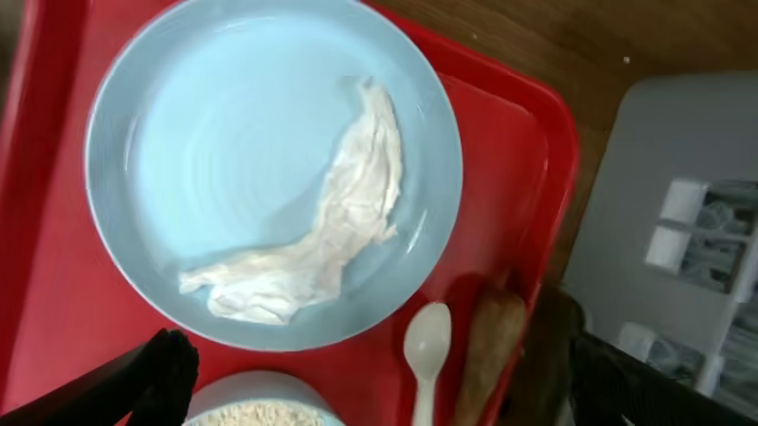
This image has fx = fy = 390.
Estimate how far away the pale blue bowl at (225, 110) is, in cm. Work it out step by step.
Actual size ≈ 18.5 cm
Opposite edges: (87, 175), (461, 175)
Apparent size = 461 - 87 = 374 px
Depth = focal length * actual size / apparent size = 390 * 18.5 / 374 = 19.3 cm
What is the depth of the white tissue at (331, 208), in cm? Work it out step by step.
Actual size ≈ 13.7 cm
Opposite edges: (228, 318), (400, 136)
Apparent size = sqrt((400 - 228)^2 + (318 - 136)^2) = 250 px
Depth = focal length * actual size / apparent size = 390 * 13.7 / 250 = 21.4 cm
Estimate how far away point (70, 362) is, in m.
0.193
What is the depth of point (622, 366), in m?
0.073
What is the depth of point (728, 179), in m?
0.203
